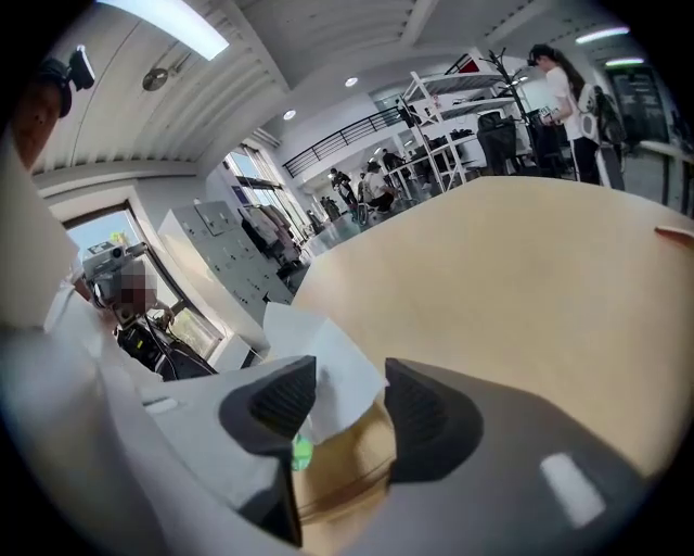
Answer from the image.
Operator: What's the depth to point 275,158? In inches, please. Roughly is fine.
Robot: Roughly 193 inches from the viewpoint.
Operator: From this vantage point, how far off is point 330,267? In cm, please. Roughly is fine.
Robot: It's roughly 62 centimetres from the lens.
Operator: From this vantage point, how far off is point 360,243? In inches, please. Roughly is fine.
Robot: Close to 27 inches.
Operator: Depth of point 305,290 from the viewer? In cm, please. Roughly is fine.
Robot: The camera is 56 centimetres from point 305,290.
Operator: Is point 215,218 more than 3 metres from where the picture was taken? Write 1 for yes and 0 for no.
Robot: 0
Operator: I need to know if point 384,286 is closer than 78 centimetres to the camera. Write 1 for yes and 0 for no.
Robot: 1
